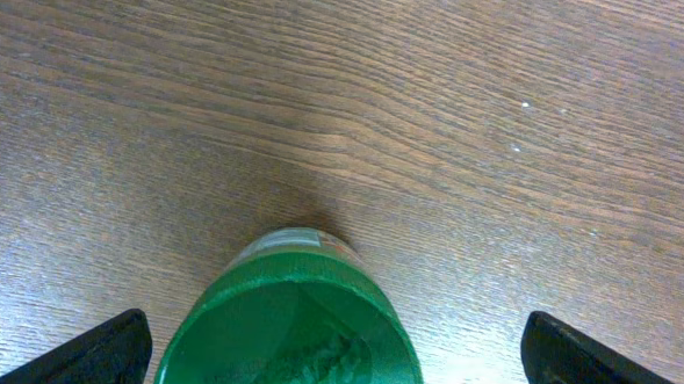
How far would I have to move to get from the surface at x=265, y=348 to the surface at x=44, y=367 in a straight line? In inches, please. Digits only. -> 1.7
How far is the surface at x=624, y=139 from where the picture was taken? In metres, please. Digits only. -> 0.185
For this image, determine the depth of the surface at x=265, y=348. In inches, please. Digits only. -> 3.5
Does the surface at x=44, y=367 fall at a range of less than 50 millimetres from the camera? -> No.
